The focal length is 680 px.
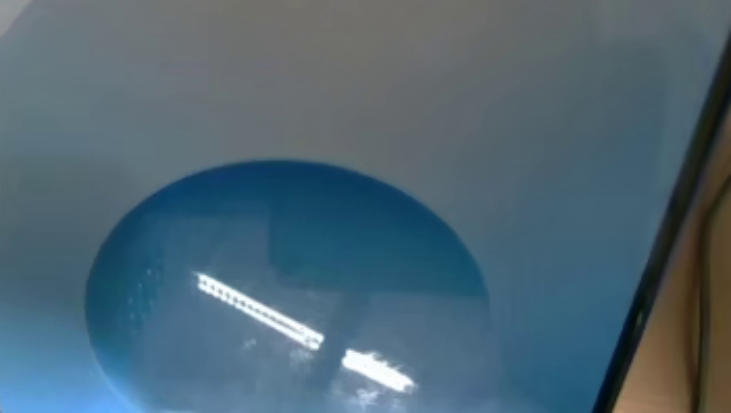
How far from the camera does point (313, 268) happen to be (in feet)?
0.249

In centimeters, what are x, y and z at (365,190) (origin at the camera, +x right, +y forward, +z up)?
(0.0, 7.3, 0.2)

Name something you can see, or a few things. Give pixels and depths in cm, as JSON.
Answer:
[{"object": "phone", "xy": [290, 238], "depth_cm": 7.4}]

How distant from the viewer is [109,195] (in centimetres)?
7.0

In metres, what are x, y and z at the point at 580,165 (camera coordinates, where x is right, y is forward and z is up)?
(0.022, 0.073, 0.004)

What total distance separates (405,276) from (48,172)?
0.040 m

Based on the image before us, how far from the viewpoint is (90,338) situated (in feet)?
0.249

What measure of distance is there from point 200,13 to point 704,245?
1.108 feet

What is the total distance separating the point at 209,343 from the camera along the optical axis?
0.078m

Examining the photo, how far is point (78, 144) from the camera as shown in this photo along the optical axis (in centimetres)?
6.8

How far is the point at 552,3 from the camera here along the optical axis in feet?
0.216

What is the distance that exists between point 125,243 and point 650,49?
57mm

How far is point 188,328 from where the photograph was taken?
0.253 feet

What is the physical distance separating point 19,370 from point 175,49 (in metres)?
0.043

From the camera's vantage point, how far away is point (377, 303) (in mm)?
78

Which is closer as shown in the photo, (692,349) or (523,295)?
(523,295)

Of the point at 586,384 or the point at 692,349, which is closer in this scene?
the point at 586,384
